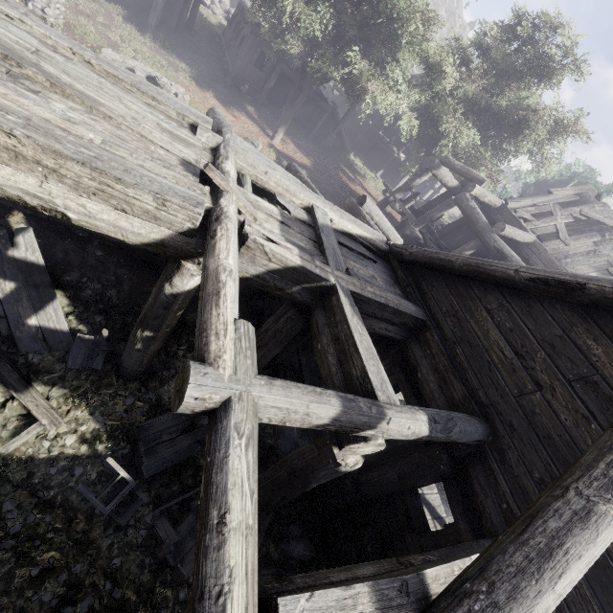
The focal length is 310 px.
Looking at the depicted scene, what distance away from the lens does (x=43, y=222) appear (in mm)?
6285

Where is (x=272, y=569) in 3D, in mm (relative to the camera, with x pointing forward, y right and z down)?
(6102, -677, 5234)

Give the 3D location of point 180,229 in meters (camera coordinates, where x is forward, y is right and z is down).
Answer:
(3.76, -1.55, -0.95)

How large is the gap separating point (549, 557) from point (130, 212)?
4.84 metres

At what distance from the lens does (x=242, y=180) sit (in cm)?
533

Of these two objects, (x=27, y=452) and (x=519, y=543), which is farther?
(x=27, y=452)

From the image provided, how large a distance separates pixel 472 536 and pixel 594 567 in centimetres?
147

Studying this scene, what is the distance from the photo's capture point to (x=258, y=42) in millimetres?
18812

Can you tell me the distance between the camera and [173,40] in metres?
17.2

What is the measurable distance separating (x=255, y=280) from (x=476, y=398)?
414cm

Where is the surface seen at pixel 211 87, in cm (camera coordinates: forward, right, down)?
(1706, -531, -1218)

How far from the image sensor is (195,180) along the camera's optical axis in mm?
4191

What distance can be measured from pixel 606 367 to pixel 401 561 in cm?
359

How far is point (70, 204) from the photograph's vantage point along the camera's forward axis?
323 cm

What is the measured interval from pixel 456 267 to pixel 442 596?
5050mm

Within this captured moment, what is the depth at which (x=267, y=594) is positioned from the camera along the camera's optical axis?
217 centimetres

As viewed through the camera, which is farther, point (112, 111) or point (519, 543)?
point (112, 111)

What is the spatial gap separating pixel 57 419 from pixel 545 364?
785cm

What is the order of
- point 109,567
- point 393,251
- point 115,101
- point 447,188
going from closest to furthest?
point 115,101 < point 109,567 < point 393,251 < point 447,188

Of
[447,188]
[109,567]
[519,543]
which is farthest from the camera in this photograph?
[447,188]

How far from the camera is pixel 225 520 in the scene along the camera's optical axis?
1916 millimetres

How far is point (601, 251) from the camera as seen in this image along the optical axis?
12.6 m

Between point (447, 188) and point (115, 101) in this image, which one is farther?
point (447, 188)
